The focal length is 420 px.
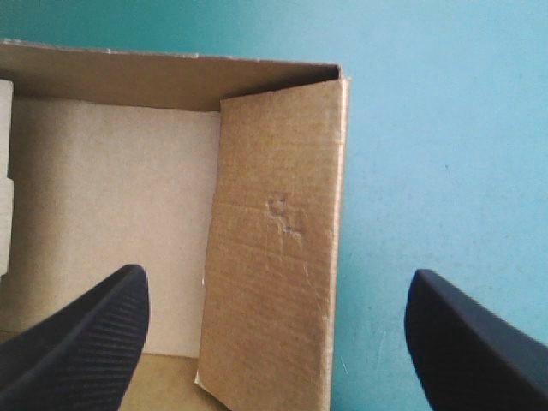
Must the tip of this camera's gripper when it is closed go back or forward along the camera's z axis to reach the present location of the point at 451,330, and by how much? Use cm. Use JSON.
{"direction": "back", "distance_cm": 2.7}

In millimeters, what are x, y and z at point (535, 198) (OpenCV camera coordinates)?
(182, 9, 296)

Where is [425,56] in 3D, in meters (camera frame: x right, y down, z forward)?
(0.114, -0.097, 0.320)

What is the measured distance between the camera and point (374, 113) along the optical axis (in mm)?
317

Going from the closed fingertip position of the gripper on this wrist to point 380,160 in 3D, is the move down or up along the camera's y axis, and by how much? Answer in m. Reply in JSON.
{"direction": "up", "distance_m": 0.051}

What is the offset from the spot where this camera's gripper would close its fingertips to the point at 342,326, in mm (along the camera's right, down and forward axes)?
(47, 66, 173)

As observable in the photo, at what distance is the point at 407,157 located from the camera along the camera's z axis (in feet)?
1.014

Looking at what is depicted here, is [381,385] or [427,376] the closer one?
[427,376]

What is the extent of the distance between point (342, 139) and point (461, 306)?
100 mm

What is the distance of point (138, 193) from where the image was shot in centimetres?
31.7

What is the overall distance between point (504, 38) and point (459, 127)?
7.7 centimetres

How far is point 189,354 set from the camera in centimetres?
30.0

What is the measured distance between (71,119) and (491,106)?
31.0 centimetres

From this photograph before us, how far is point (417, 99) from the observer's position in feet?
1.034

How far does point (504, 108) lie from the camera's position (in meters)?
0.308

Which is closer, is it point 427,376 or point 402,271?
point 427,376

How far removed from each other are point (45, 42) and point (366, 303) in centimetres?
33.0

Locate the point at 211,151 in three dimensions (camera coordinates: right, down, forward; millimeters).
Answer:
(-46, -26, 318)

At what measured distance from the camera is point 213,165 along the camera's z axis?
317 millimetres

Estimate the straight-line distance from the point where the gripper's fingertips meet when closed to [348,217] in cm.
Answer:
19.2

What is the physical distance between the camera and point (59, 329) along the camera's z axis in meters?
0.084

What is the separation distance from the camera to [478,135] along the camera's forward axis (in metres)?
0.306

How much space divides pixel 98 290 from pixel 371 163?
24.2cm

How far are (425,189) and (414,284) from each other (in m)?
0.204
